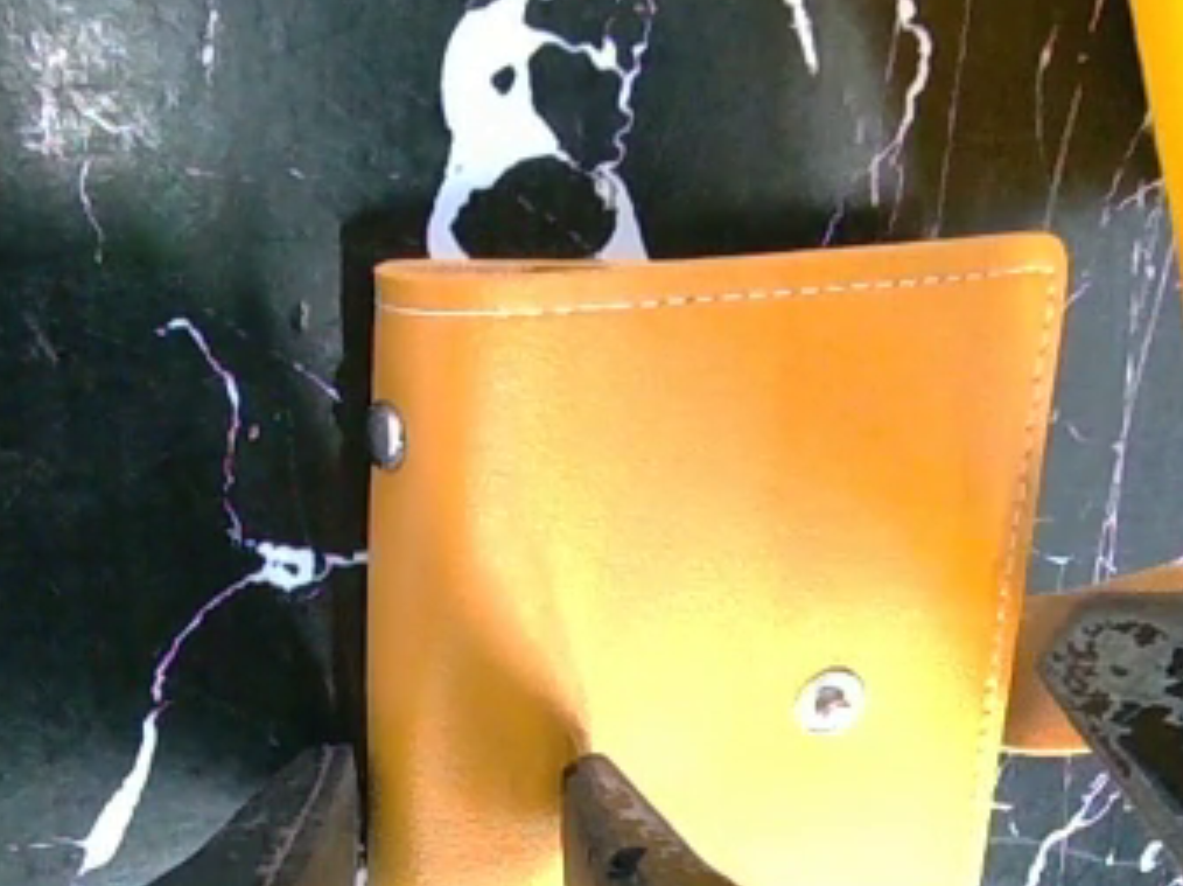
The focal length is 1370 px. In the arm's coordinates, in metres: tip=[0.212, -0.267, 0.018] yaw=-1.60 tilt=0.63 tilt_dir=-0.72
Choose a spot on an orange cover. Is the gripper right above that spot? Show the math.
Orange cover: pixel (687, 488)
Going straight down, the gripper lands at: (453, 785)
Error right in the image ~ 0.023 m
Error up in the image ~ 0.034 m
Image right, in the arm's axes = (cos(yaw), sin(yaw)) = (cos(-1.60), sin(-1.60)) = (-0.029, -1.000)
Image up, in the arm's axes = (-sin(yaw), cos(yaw)) = (1.000, -0.029)
Move = error right * image right + error up * image up = 0.023 * (-0.029, -1.000) + 0.034 * (1.000, -0.029) = (0.033, -0.024) m
New position = tip + move = (0.212, -0.267) + (0.033, -0.024) = (0.245, -0.291) m
Distance to move = sqrt(0.033**2 + (-0.024)**2) = 0.041 m
Lined up (within 0.02 m)? 0.041 >= 0.02, so no
